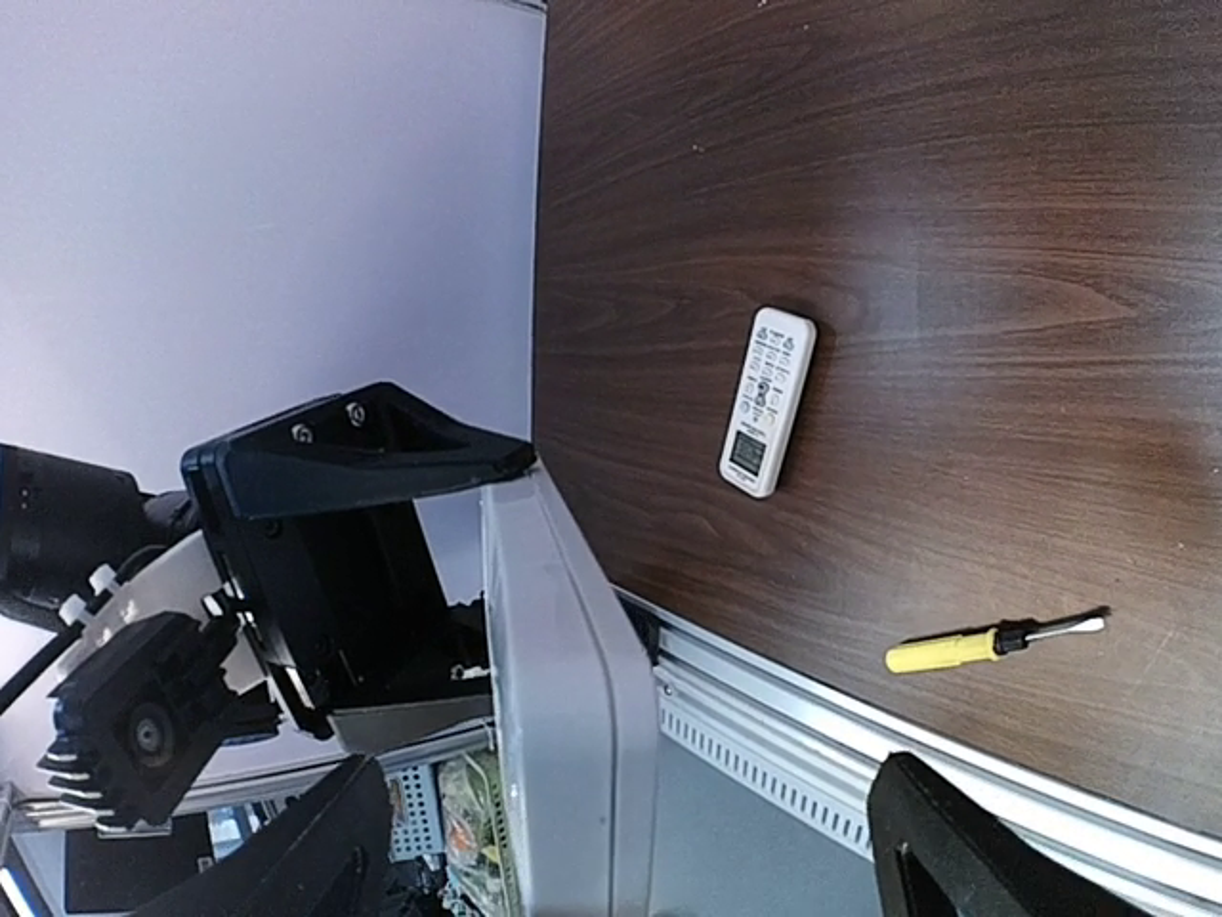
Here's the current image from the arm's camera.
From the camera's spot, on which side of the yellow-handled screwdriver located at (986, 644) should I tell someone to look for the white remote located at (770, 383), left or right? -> left
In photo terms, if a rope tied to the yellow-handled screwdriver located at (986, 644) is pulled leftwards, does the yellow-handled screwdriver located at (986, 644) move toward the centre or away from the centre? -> toward the centre
